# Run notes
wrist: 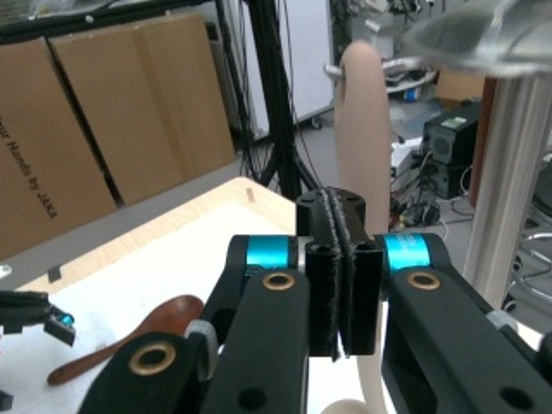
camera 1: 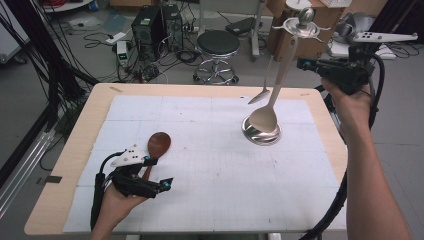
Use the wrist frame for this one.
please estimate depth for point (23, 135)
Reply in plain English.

The z-distance from the camera to point (23, 135) is 1.77 metres.

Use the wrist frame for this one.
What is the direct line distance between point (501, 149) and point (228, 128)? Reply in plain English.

A straight line from point (501, 149) to point (228, 128) would be 2.32 metres long.

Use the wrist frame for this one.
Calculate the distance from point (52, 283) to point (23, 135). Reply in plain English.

Going straight from point (52, 283) to point (23, 135) covers 1.40 metres.

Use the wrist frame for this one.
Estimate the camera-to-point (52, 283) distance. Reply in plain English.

The distance from the camera to point (52, 283) is 0.70 metres.

